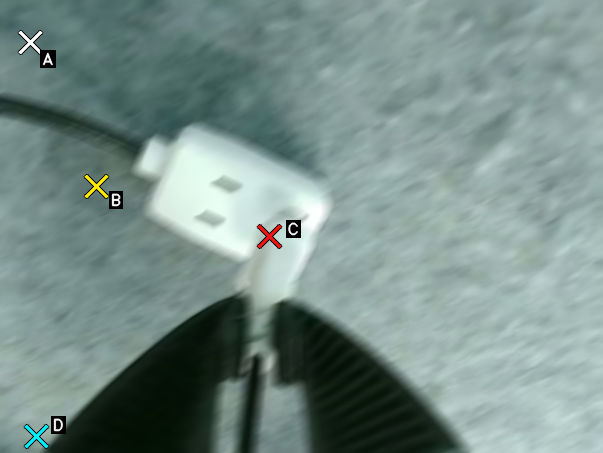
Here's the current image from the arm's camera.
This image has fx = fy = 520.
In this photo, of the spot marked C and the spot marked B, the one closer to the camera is the spot marked C.
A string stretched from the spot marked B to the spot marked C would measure 2.7 inches.
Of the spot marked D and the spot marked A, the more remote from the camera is the spot marked D.
